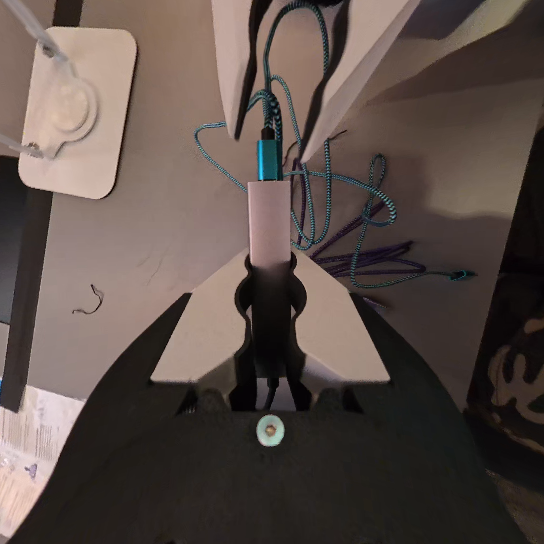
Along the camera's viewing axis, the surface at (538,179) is 28.6 cm out.
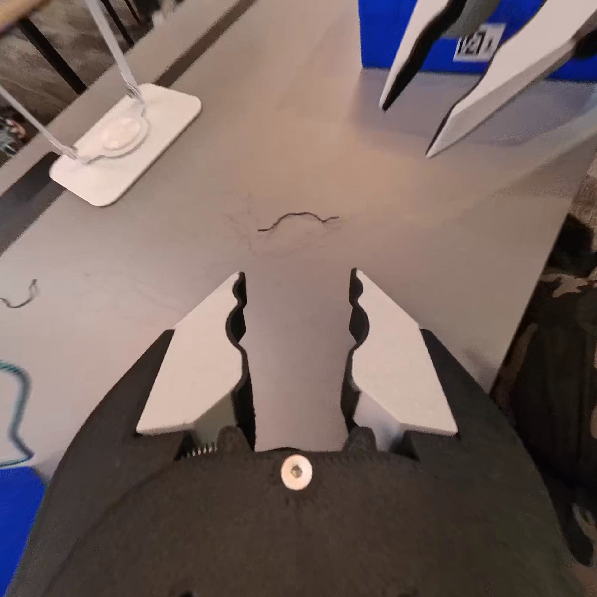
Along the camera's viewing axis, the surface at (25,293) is 31.5 cm out.
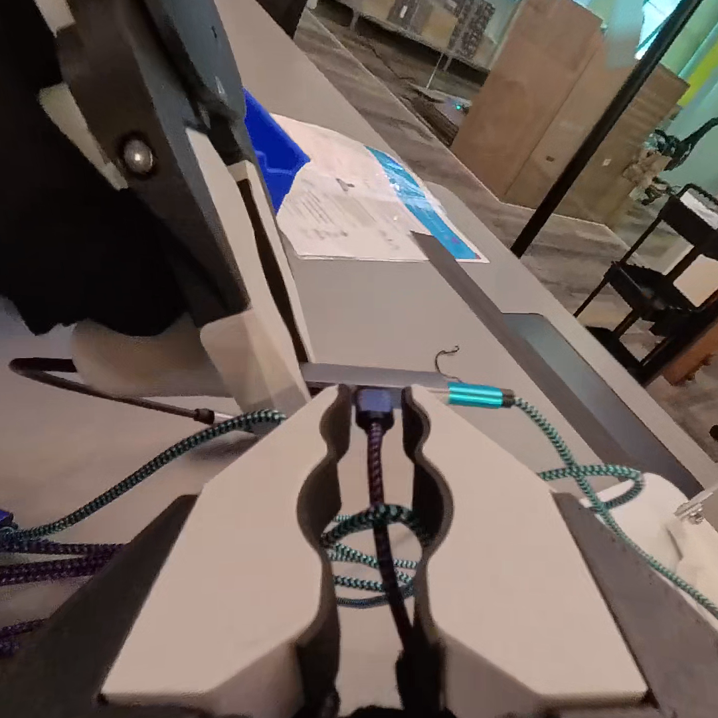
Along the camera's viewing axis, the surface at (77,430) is 25.8 cm out.
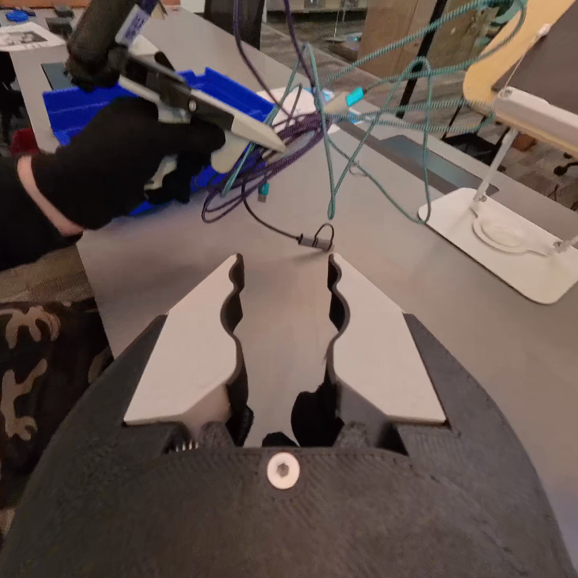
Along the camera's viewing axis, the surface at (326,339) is 31.1 cm out.
